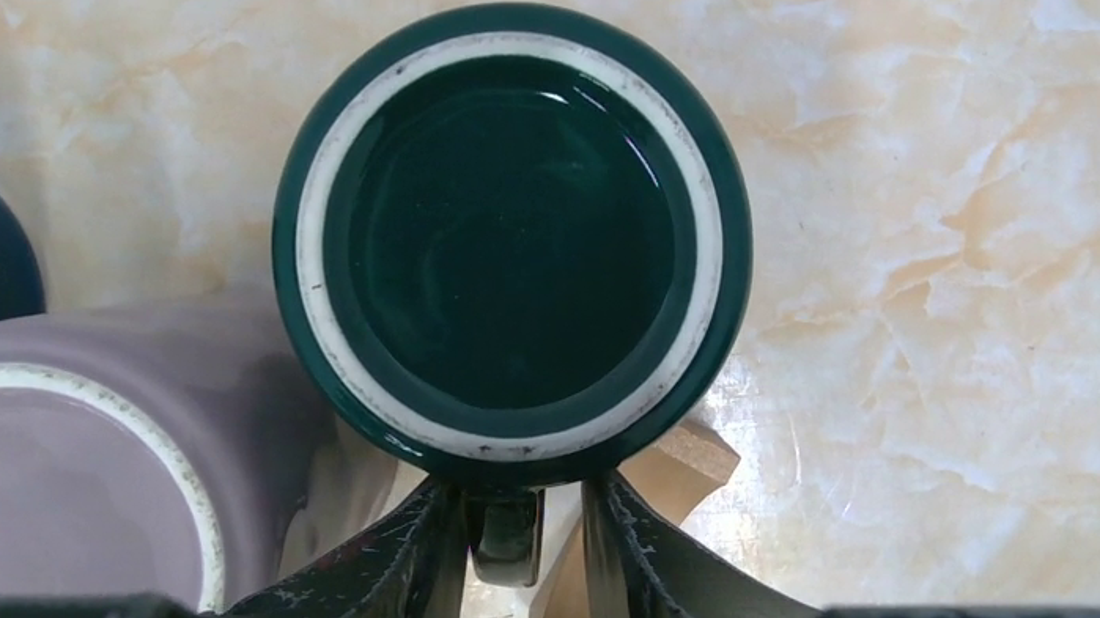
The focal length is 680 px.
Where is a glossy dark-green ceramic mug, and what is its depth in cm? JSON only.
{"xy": [512, 219], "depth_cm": 11.8}
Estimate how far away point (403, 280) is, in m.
0.119
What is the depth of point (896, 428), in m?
0.199
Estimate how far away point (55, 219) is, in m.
0.196
